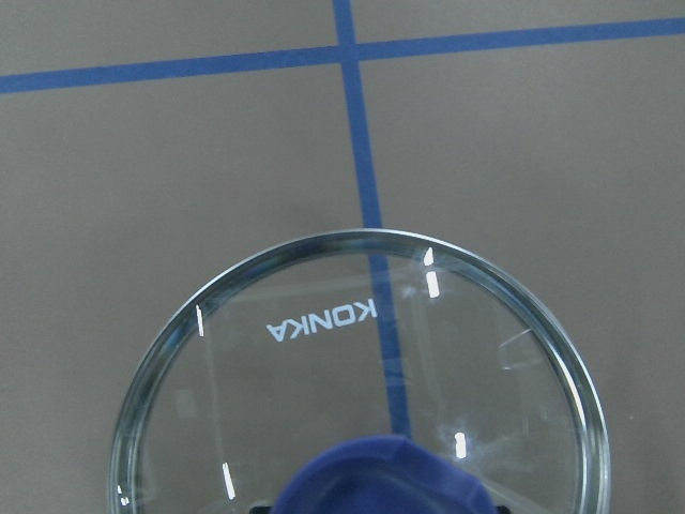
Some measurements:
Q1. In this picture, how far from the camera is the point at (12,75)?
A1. 26.6 cm.

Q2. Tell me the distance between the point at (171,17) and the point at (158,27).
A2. 0.9 cm.

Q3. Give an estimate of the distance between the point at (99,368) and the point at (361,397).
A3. 13.6 cm.

